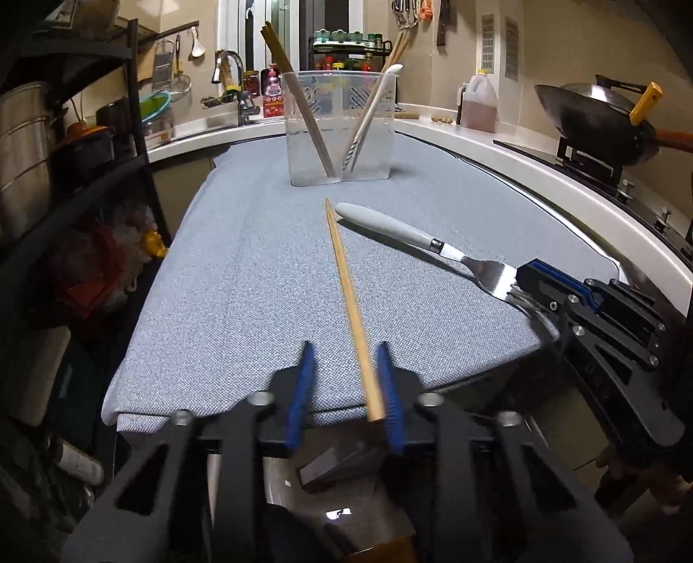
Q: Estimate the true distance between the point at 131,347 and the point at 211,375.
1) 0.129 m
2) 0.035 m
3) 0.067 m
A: 3)
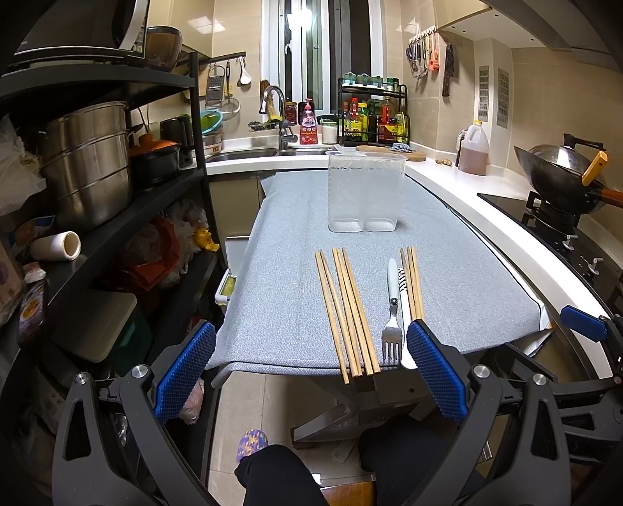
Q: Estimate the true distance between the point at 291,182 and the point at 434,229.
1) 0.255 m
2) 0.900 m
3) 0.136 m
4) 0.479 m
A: 4)
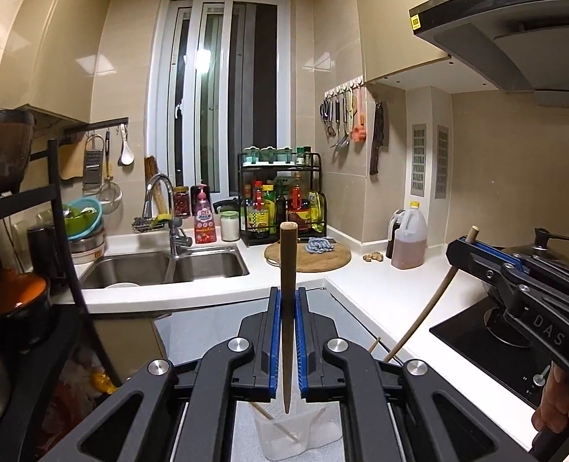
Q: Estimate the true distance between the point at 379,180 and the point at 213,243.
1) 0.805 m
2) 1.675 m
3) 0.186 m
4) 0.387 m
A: 1)
